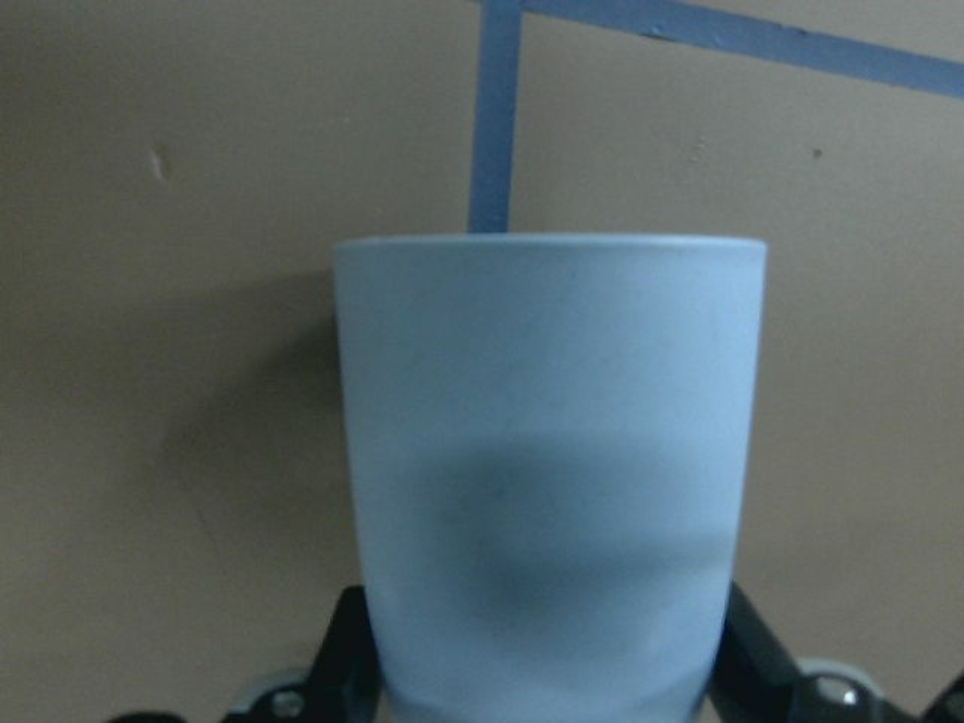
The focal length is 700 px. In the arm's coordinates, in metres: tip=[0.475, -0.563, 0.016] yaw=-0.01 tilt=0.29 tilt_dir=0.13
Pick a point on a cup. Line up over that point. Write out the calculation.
Cup: at (550, 384)
Going straight down, the gripper lands at: (509, 583)
Error right in the picture ~ -0.019 m (measured parallel to the ground, though from here the point appears right of the landing spot)
Error up in the picture ~ 0.060 m
Picture right, in the arm's axes = (cos(yaw), sin(yaw)) = (cos(-0.01), sin(-0.01)) = (1.000, -0.010)
Picture up, in the arm's axes = (-sin(yaw), cos(yaw)) = (0.010, 1.000)
Move = error right * picture right + error up * picture up = -0.019 * (1.000, -0.010) + 0.060 * (0.010, 1.000) = (-0.018, 0.060) m
New position = tip + move = (0.475, -0.563) + (-0.018, 0.060) = (0.457, -0.503) m
Length of the move = sqrt((-0.018)**2 + 0.060**2) = 0.063 m
Already lined up (within 0.02 m)? 0.063 >= 0.02, so no
